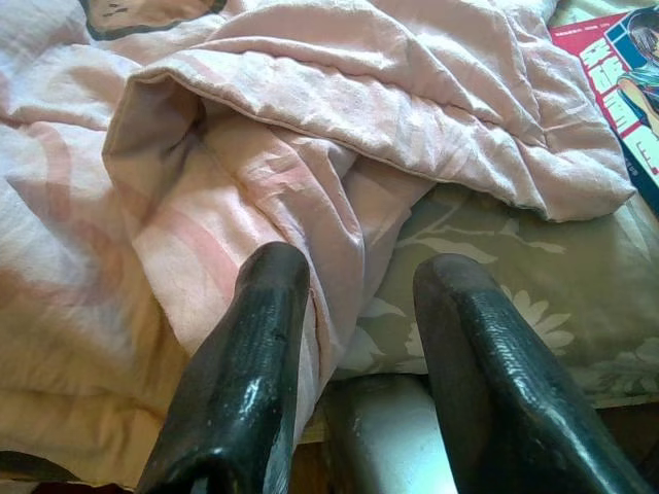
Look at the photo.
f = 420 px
Query: How far is the spot at (22, 82) from where the picture was taken in m?
Result: 0.228
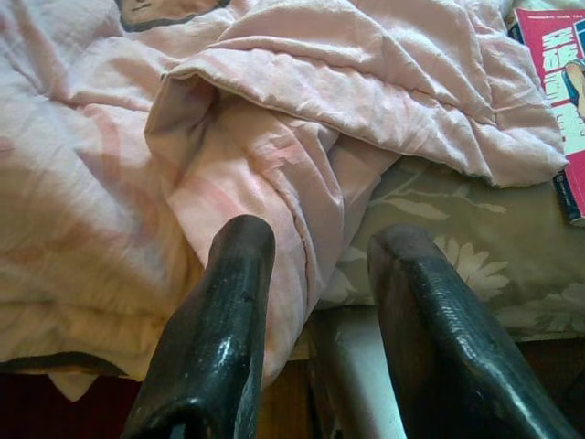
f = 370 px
Query: How far is the spot at (219, 122) from where the picture was taken in m?
Result: 0.219
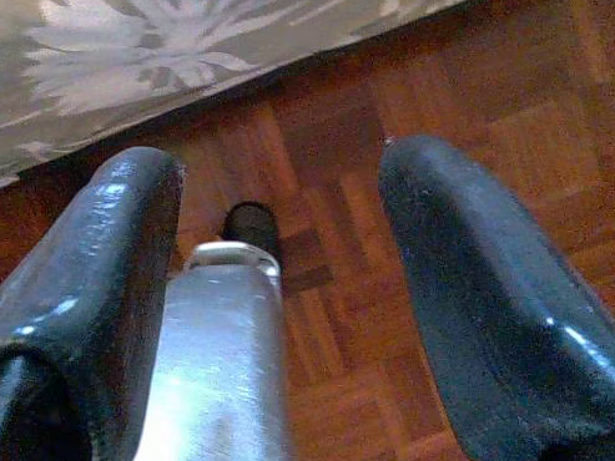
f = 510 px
Query: How far is the spot at (453, 59) from where the picture was taken in m?
Result: 0.665
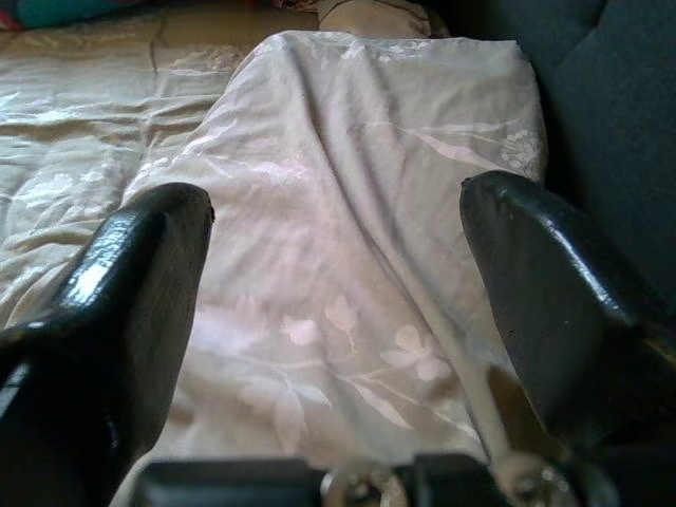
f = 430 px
Query: How far is the spot at (654, 68) from where the picture was taken in m?
Result: 0.312
